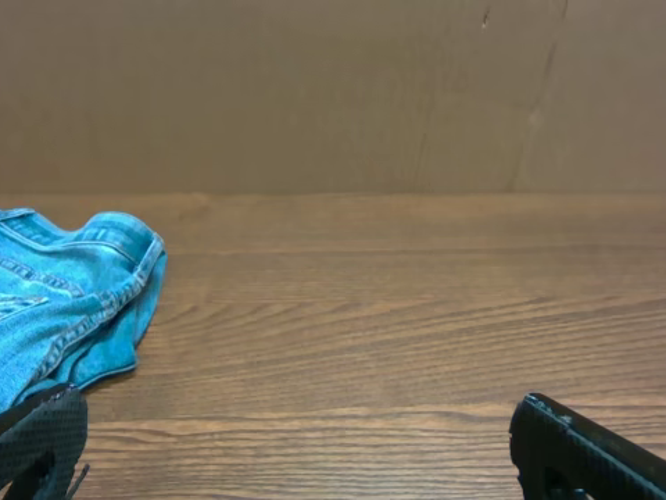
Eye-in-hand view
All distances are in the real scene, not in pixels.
Question: How much distance lies between point (x=318, y=39) and point (x=475, y=403), point to point?
Answer: 0.42 m

Question: I'm wondering how far the cardboard wall at pixel (x=301, y=84) is from point (x=150, y=449).
Answer: 0.43 m

Question: Work out how far the cardboard wall at pixel (x=301, y=84) is from the camera's viewpoint.
Answer: 0.54 m

Question: Length of the straight line joining point (x=197, y=113) and point (x=325, y=234)?
Answer: 0.22 m

